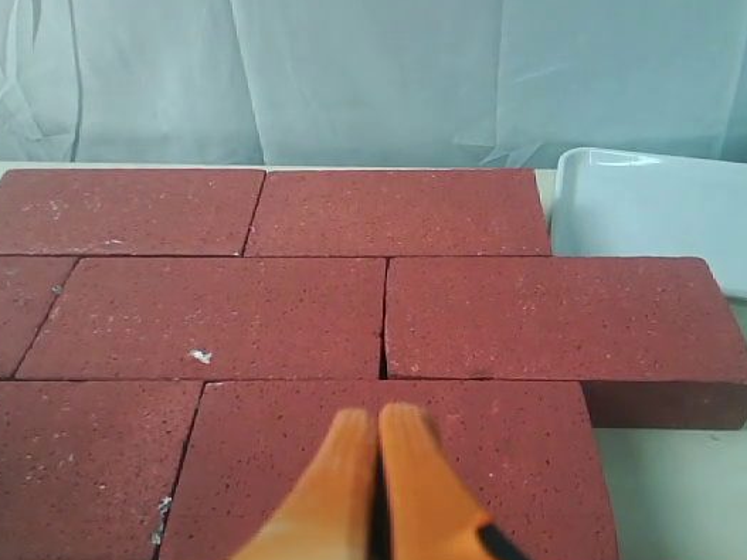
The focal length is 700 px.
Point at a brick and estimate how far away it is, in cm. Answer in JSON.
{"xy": [469, 211], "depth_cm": 56.7}
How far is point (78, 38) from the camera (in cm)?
68.1
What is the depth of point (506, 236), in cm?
54.3
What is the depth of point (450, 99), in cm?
69.3
